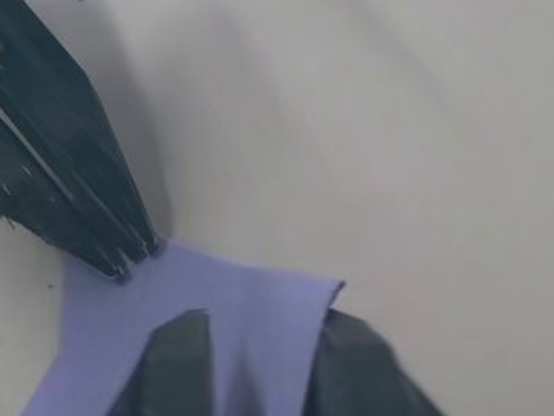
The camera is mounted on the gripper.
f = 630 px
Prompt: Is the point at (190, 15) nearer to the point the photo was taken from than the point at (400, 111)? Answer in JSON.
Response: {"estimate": false}

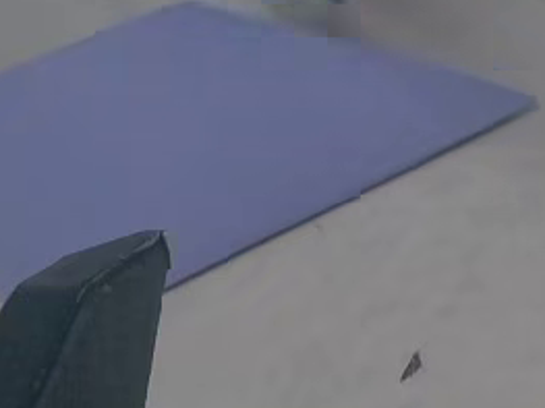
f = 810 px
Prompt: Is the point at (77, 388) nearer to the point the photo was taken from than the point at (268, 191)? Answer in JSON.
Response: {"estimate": true}

